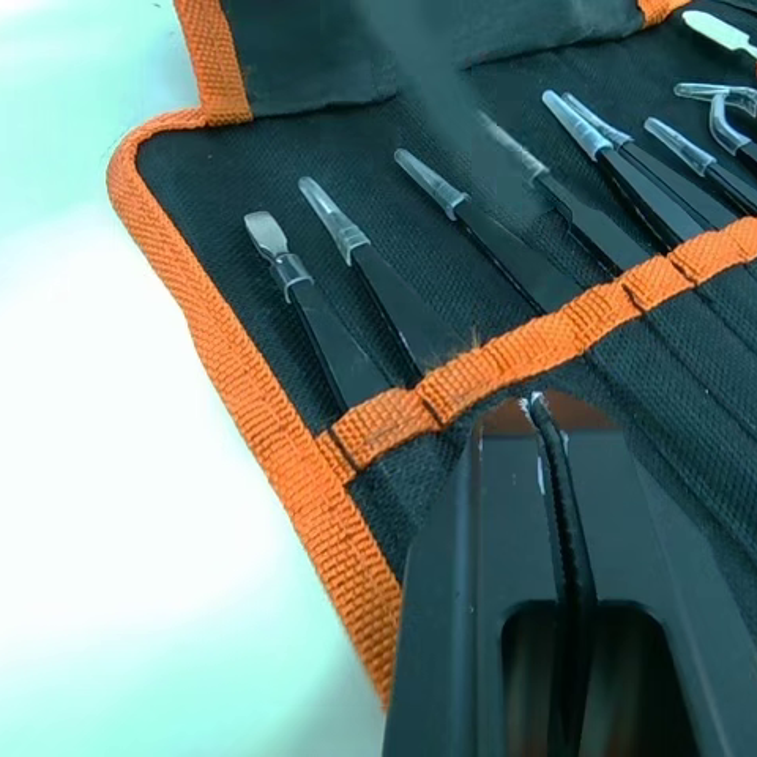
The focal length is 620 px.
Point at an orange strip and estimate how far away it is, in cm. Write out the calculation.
Location: (227, 106)
Endpoints: (193, 65), (235, 54)
Size in the image = sqrt((235 - 193)^2 + (65 - 54)^2) = 43 px
Real size: about 1.0 cm
Depth = focal length * real size / size in the image = 620 * 1.0 / 43 = 14.4 cm
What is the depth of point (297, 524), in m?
0.100
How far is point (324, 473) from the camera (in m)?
0.104
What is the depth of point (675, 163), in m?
0.161
